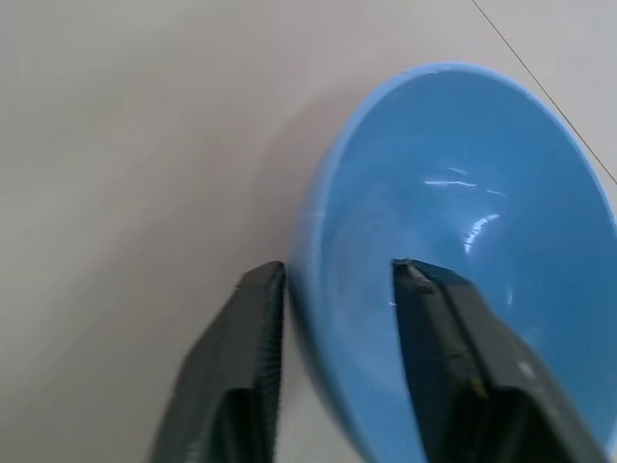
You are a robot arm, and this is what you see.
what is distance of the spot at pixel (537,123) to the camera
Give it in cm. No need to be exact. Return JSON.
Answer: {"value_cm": 14}
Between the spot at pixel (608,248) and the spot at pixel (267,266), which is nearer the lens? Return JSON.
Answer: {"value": "spot at pixel (267,266)"}
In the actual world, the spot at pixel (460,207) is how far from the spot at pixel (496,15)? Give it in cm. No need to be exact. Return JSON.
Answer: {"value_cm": 20}
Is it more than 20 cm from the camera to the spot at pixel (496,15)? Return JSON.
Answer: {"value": true}
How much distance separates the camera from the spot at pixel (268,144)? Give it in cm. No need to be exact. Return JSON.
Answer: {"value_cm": 16}
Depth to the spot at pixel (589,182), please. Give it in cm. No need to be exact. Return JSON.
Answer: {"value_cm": 15}
